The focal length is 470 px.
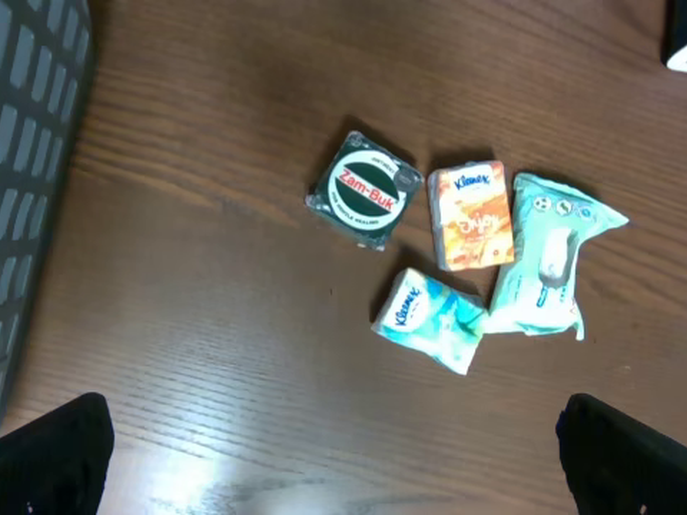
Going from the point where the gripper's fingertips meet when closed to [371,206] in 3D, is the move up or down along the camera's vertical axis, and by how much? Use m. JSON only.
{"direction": "up", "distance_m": 0.069}

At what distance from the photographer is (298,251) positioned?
34.2 cm

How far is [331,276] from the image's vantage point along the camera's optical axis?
0.346 metres

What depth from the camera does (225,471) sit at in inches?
13.16

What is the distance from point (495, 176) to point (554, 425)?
207 millimetres

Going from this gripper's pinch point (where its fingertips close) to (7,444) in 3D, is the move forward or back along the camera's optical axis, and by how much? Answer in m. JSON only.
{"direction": "back", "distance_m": 0.024}

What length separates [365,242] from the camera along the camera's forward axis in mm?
334

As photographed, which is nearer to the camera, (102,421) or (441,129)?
(102,421)

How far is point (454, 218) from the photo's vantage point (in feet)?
1.086

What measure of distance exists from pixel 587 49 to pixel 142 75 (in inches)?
13.62

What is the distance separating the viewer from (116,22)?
31.9 centimetres

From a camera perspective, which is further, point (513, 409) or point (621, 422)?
point (513, 409)

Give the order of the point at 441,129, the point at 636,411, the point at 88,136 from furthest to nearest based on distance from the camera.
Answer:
1. the point at 636,411
2. the point at 441,129
3. the point at 88,136

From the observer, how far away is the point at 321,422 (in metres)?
0.346

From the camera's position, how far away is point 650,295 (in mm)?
390

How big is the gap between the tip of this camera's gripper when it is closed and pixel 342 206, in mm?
238

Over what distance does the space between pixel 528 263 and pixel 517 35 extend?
183 mm

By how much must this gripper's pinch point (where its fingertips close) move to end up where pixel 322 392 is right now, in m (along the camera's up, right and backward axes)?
(-0.067, -0.012, -0.250)

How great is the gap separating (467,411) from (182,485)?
0.722 ft

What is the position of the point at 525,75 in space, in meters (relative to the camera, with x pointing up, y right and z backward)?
(0.144, 0.144, -0.370)

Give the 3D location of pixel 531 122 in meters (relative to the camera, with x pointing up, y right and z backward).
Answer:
(0.107, 0.149, -0.371)

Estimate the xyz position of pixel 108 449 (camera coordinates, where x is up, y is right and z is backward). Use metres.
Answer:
(-0.041, -0.050, -0.097)

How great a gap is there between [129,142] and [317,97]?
13.7cm

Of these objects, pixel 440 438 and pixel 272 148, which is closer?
pixel 272 148

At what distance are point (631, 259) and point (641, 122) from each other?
0.114 meters

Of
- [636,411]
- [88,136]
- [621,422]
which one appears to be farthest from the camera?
[636,411]

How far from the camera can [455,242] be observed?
0.333 meters
